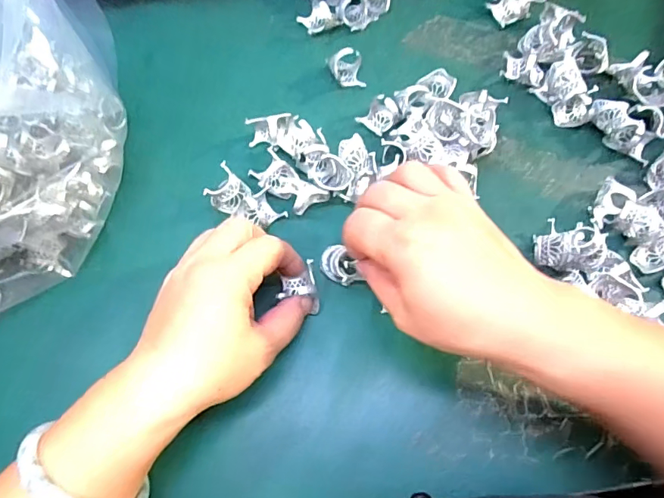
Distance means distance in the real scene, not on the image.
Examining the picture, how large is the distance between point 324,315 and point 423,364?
0.231 ft

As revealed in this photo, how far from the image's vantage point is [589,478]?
10.85 inches

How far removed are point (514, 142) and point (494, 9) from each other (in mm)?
130

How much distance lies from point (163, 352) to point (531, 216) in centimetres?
25.7

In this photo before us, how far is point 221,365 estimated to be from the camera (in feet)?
0.78

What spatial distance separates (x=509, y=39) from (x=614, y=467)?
0.32 metres

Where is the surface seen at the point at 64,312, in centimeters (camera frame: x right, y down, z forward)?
(-17.9, 4.2, 31.7)

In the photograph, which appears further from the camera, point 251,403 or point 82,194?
point 82,194

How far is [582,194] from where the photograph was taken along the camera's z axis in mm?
344

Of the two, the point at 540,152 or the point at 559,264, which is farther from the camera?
the point at 540,152

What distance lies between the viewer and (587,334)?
214 millimetres

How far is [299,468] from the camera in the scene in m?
0.28

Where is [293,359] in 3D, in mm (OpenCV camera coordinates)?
(-24, 70, 299)

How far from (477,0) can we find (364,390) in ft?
1.14

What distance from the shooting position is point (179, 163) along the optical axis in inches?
14.13

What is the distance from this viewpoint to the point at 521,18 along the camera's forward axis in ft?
1.30

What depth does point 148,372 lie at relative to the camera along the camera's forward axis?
23.6cm

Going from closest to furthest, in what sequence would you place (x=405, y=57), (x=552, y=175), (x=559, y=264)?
(x=559, y=264), (x=552, y=175), (x=405, y=57)

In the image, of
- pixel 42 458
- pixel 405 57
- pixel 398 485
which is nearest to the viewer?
pixel 42 458

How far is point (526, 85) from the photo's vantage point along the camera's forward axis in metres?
0.37

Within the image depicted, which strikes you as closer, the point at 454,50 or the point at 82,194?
the point at 82,194

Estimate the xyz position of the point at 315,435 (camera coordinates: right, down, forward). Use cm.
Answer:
(-1.0, 11.2, 28.3)

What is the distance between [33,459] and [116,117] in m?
0.24
